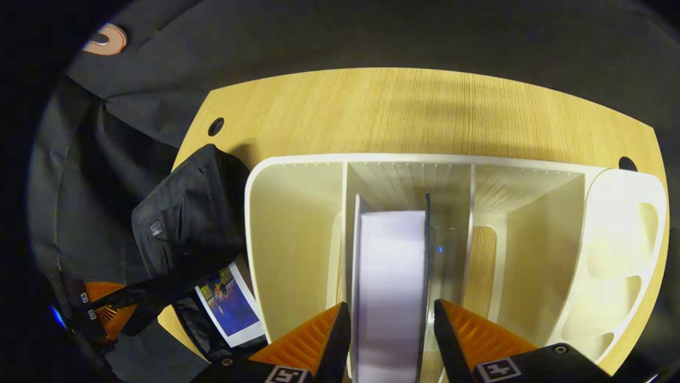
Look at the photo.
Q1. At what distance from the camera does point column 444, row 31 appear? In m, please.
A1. 0.234 m.

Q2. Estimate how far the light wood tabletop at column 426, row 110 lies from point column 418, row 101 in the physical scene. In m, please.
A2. 0.024 m.

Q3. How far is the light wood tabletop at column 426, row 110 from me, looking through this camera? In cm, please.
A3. 33.8 cm.

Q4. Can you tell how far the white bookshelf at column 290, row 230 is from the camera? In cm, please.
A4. 24.2 cm.

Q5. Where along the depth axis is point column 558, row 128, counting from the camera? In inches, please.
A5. 10.0 in.

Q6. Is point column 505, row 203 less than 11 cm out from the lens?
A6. No.

